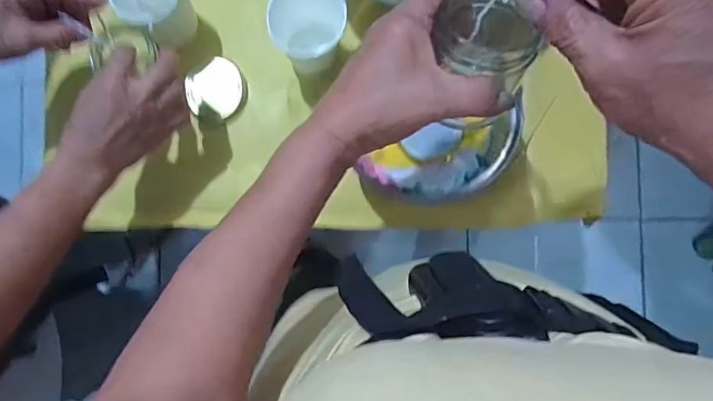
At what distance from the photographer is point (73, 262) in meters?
0.815

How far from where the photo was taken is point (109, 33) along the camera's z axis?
0.441 m

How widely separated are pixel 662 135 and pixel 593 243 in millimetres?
1019

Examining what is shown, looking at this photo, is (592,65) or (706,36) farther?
(592,65)

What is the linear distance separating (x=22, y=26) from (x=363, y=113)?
0.325 m

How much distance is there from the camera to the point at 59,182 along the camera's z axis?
0.363 meters

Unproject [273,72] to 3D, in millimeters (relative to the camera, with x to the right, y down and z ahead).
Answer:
(-93, -141, 522)

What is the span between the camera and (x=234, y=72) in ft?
1.684

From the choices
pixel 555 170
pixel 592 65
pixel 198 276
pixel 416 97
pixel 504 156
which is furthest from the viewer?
pixel 555 170

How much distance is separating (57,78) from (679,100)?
0.576 meters

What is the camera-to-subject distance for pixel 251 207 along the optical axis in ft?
0.958

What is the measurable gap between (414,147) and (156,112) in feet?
0.848

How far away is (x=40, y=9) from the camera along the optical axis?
0.394 meters

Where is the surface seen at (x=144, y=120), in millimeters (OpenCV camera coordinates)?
(-186, -70, 397)

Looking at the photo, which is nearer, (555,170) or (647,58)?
(647,58)

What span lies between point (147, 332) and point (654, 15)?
294 millimetres

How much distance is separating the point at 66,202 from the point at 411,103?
0.922 ft

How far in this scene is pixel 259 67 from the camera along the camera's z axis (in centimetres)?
52.2

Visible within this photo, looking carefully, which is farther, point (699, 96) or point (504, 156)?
point (504, 156)

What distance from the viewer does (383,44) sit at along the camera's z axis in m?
0.305

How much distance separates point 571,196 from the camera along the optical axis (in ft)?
1.677

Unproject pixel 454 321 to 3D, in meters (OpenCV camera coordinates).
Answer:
(0.051, 0.065, 0.257)

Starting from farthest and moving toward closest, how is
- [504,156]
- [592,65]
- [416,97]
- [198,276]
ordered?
[504,156]
[416,97]
[198,276]
[592,65]
